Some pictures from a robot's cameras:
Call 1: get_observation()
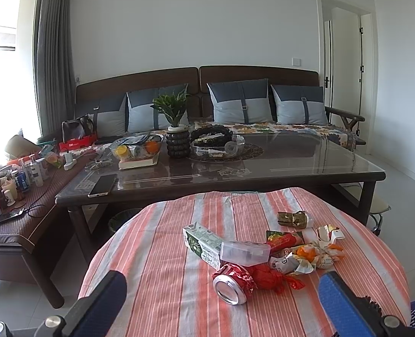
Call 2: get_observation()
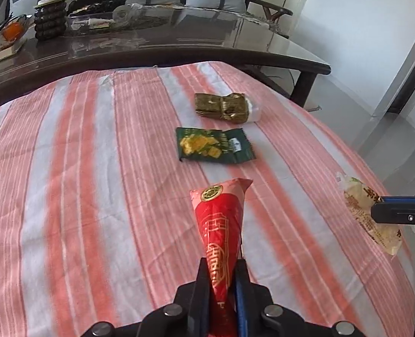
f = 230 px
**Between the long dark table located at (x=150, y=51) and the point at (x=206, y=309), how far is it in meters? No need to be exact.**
0.5m

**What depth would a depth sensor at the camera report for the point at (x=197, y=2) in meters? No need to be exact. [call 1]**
2.0m

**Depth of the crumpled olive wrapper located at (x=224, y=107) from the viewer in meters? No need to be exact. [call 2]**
0.3m

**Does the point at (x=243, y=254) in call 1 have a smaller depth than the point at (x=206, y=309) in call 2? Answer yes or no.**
no

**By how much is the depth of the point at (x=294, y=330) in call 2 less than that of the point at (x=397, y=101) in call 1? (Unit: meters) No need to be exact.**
2.0m

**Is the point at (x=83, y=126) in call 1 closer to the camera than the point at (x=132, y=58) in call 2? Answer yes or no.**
no

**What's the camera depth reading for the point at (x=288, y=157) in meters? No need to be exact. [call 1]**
1.0m

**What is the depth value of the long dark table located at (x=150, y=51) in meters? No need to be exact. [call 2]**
0.4m

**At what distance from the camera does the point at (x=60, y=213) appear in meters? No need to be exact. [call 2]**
0.2m

